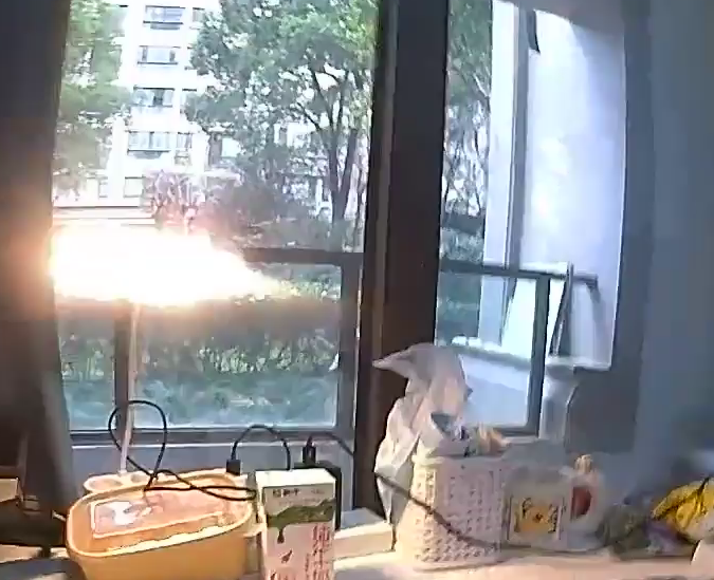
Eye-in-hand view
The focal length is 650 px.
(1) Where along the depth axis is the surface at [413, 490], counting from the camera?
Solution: ~608 mm
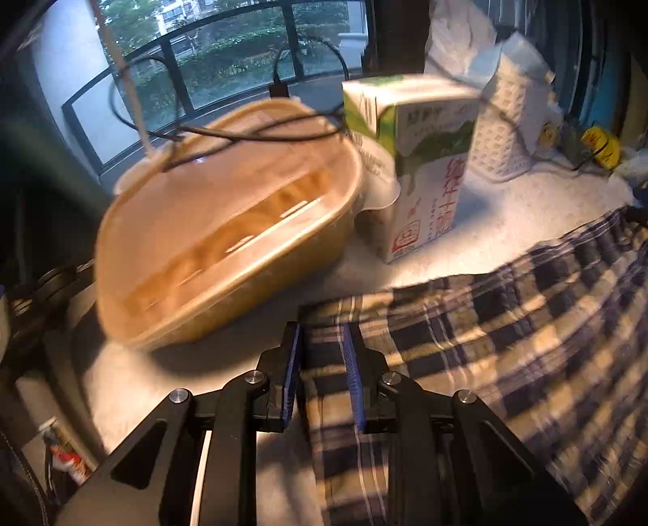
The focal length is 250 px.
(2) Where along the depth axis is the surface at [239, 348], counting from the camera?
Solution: ~144 mm
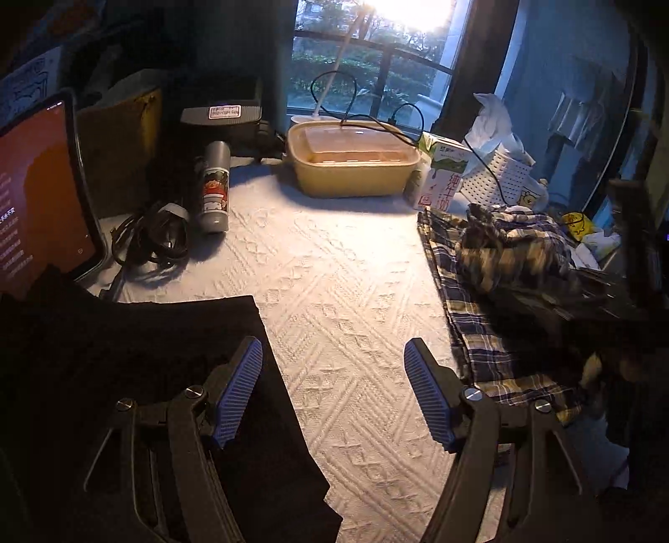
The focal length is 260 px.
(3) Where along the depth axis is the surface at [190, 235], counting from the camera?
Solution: ~223 mm
